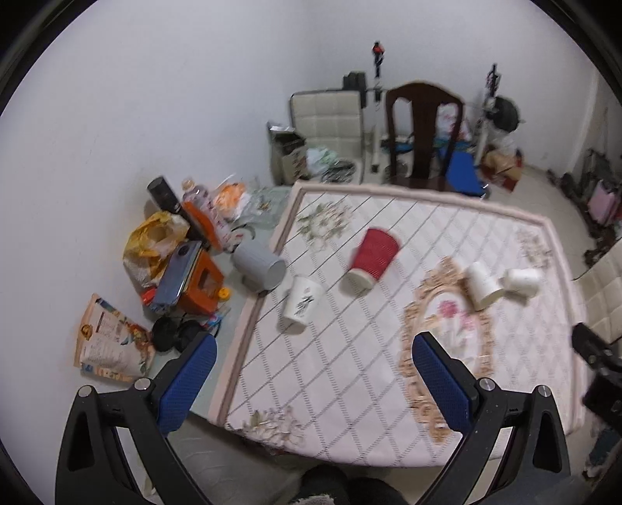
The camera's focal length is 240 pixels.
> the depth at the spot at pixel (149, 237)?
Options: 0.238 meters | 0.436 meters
0.436 meters
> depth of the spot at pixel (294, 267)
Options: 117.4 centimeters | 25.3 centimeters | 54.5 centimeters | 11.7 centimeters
54.5 centimeters
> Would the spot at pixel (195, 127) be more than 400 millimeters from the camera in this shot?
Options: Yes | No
Yes
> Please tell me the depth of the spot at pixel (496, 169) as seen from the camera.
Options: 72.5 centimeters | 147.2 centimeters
147.2 centimeters
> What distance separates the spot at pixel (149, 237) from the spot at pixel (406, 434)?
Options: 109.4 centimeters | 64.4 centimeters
64.4 centimeters
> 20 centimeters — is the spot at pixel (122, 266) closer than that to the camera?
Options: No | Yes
No
